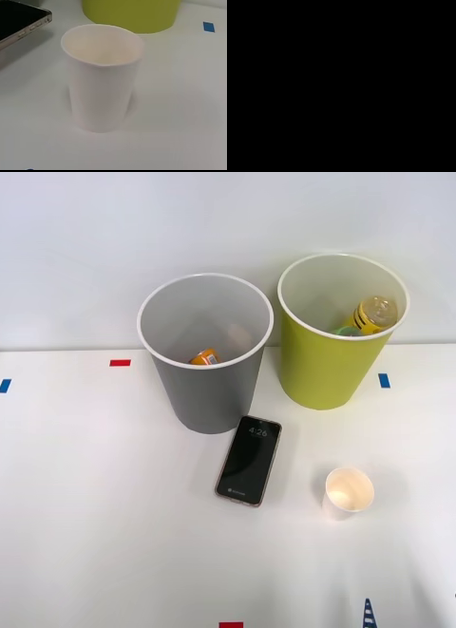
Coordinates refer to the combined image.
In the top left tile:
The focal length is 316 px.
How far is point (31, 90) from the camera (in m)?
0.33
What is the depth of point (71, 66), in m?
0.26
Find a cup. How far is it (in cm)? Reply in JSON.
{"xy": [102, 76], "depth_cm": 25.1}
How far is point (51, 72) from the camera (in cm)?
36.5
